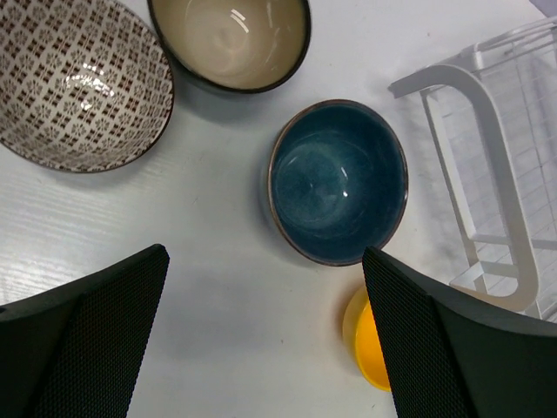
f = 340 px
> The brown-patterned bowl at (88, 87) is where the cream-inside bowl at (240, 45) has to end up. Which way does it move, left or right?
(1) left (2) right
1
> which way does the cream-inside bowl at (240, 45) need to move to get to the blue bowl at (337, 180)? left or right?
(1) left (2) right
2
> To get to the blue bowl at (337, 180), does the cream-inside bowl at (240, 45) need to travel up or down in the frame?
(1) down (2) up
1
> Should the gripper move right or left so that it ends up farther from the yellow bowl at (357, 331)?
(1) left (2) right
1
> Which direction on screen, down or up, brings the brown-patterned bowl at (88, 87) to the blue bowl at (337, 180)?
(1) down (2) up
1
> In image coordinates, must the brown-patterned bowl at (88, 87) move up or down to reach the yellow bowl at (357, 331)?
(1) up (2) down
2
